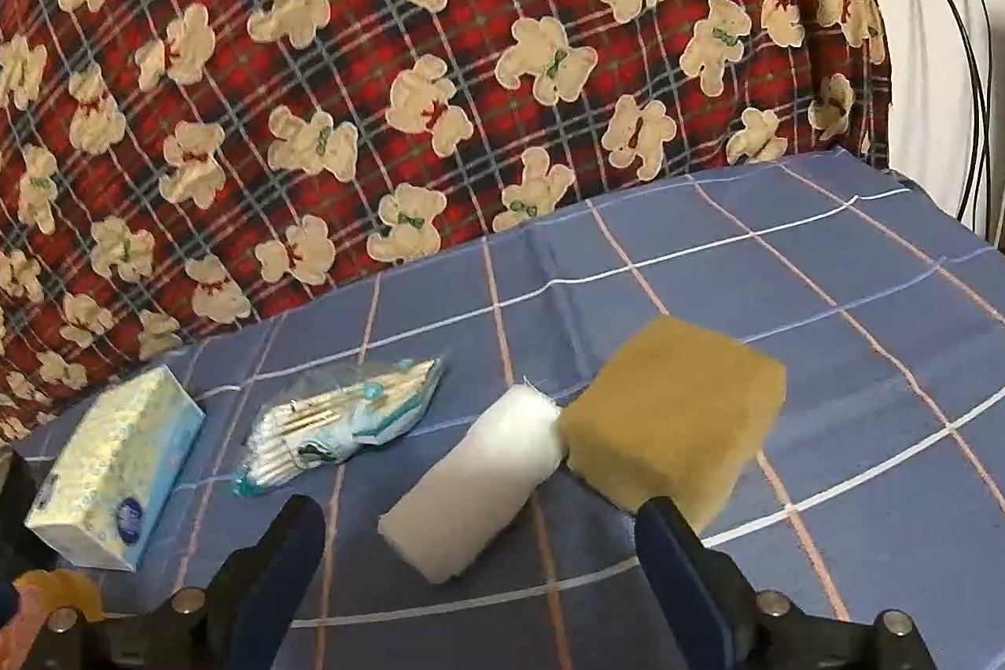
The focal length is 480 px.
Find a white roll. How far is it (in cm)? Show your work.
Location: (472, 484)
Edges: (450, 452), (515, 516)
Size in the image = sqrt((515 - 450)**2 + (516 - 452)**2) = 91 px
Real size ~ 3.3 cm
Depth = focal length * real size / size in the image = 480 * 3.3 / 91 = 17.4 cm
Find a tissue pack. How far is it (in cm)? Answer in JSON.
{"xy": [114, 464], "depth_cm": 21.6}
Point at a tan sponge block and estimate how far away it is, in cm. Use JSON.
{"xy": [675, 409], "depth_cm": 14.1}
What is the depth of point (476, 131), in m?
0.334
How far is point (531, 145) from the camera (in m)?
0.343
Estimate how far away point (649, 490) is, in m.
0.138
